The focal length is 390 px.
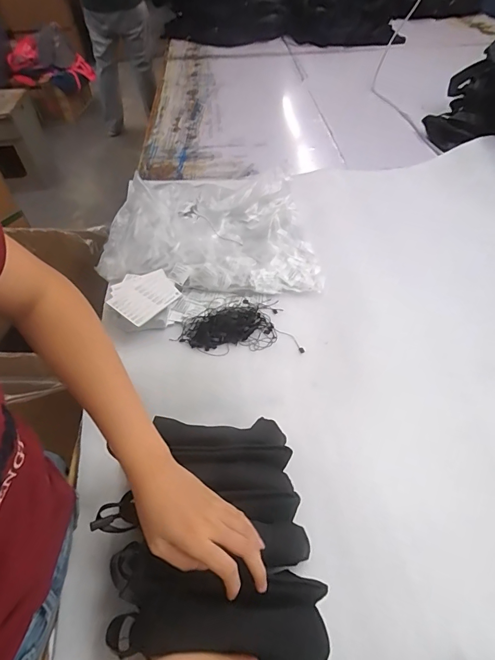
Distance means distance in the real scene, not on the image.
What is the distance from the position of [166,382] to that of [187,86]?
1.44 m

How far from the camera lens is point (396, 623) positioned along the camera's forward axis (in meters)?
0.43

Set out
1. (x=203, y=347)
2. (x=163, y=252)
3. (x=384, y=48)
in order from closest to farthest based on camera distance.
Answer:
(x=203, y=347)
(x=163, y=252)
(x=384, y=48)

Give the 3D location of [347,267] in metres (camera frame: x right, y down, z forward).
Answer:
(0.241, -0.151, 0.938)

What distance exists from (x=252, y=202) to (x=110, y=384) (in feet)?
2.10

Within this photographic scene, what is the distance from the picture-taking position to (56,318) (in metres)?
0.36

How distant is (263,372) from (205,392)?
0.10m

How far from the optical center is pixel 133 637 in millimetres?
380

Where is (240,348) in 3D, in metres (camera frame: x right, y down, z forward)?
(-0.011, 0.032, 0.674)

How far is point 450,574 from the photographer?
0.47 m

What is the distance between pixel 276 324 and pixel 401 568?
0.41 meters

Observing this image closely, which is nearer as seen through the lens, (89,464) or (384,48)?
(89,464)

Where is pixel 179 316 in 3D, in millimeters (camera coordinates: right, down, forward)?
(-128, -25, 732)

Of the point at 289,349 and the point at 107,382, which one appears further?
the point at 289,349

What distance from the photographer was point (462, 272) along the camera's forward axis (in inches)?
35.86

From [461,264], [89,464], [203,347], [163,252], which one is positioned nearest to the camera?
[89,464]

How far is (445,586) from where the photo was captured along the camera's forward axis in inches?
18.02

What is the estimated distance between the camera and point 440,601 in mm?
448

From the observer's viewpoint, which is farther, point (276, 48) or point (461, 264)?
point (276, 48)

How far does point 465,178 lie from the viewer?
39.93 inches

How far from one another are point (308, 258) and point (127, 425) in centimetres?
54.9

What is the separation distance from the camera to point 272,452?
1.554 feet

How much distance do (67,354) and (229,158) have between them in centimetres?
97.9
